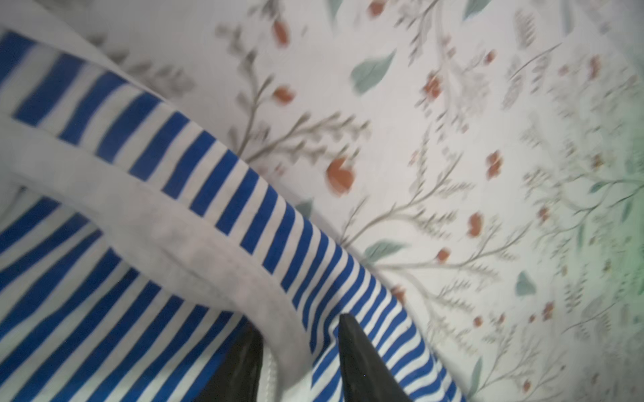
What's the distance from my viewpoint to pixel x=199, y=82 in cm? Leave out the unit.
8.4
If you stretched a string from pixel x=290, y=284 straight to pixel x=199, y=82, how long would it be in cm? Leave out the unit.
8.2
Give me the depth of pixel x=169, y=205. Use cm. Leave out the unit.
7.5
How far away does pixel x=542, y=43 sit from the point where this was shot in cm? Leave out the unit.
15.7
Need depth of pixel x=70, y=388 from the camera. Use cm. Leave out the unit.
7.1
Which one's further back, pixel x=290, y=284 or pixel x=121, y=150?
pixel x=290, y=284
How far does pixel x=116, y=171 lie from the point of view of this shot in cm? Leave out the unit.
6.9
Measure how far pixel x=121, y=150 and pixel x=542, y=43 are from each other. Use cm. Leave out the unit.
25.4
